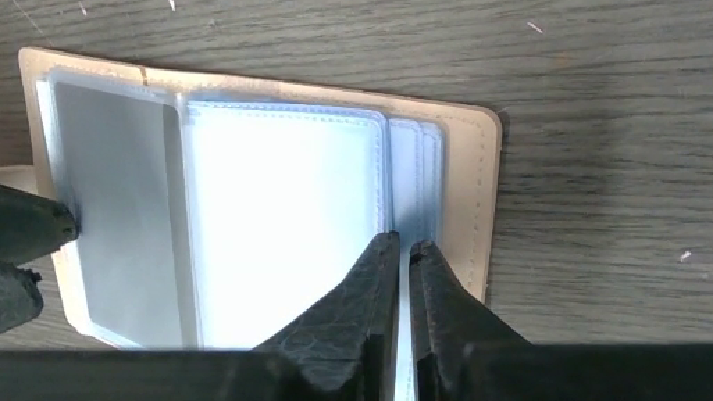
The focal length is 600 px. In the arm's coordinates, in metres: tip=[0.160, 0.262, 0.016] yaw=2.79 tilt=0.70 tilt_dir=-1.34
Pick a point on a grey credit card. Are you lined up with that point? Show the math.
Grey credit card: at (111, 201)
Where the gripper would land, going straight down: (414, 243)
Gap right in the image ≈ -0.103 m
Gap up in the image ≈ -0.001 m
Image right, in the arm's axes = (cos(yaw), sin(yaw)) = (cos(2.79), sin(2.79)) = (-0.939, 0.344)
Image up, in the arm's axes = (-sin(yaw), cos(yaw)) = (-0.344, -0.939)
Move = gap right × image right + gap up × image up = -0.103 × (-0.939, 0.344) + (-0.001) × (-0.344, -0.939) = (0.097, -0.034) m
Goal = tip + move = (0.160, 0.262) + (0.097, -0.034) = (0.257, 0.228) m
Distance to move = √(0.097² + (-0.034)²) = 0.103 m
Lined up (within 0.02 m)? 0.103 ≥ 0.02, so no
